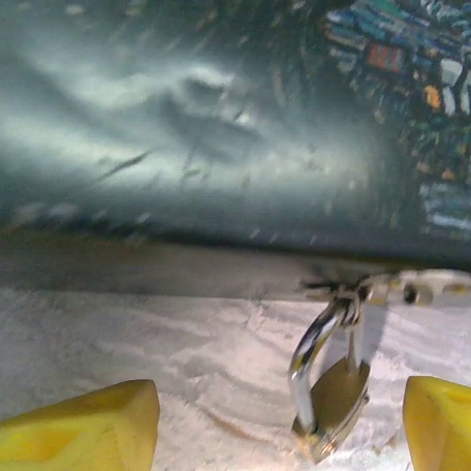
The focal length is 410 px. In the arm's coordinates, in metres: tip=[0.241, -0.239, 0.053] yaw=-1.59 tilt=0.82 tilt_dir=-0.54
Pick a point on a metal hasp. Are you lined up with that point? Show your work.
Metal hasp: at (328, 408)
Going straight down, the gripper lands at: (222, 387)
Error right in the picture ≈ 0.023 m
Error up in the picture ≈ -0.005 m
Picture right, in the arm's axes = (cos(yaw), sin(yaw)) = (cos(-1.59), sin(-1.59)) = (-0.019, -1.000)
Picture up, in the arm's axes = (-sin(yaw), cos(yaw)) = (1.000, -0.019)
Move = error right × picture right + error up × picture up = 0.023 × (-0.019, -1.000) + (-0.005) × (1.000, -0.019) = (-0.005, -0.023) m
Target = tip + move = (0.241, -0.239) + (-0.005, -0.023) = (0.236, -0.262) m
Length of the move = √((-0.005)² + (-0.023)²) = 0.024 m
Lined up (within 0.02 m)? 0.024 ≥ 0.02, so no
